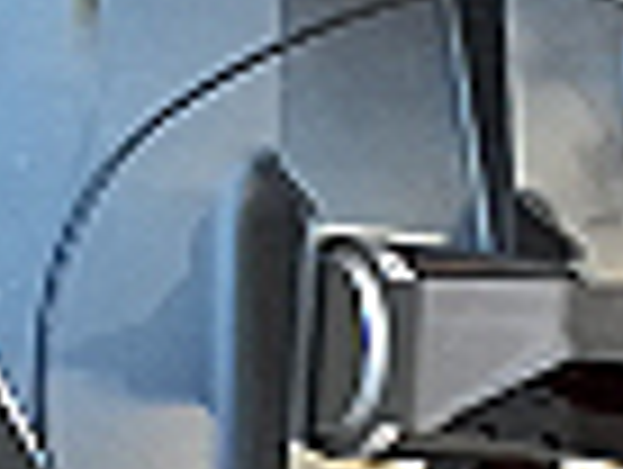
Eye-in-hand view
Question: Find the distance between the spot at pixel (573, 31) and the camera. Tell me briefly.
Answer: Approximately 0.693 m.

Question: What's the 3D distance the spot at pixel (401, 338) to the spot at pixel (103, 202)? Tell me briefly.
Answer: 0.180 m

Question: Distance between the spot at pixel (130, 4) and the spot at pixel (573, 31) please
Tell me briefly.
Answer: Looks like 0.368 m.

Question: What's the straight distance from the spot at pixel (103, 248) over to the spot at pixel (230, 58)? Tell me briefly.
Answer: 0.153 m or so.

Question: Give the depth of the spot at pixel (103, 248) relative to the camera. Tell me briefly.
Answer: Approximately 0.447 m.

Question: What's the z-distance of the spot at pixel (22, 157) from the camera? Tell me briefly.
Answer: It's about 0.432 m away.

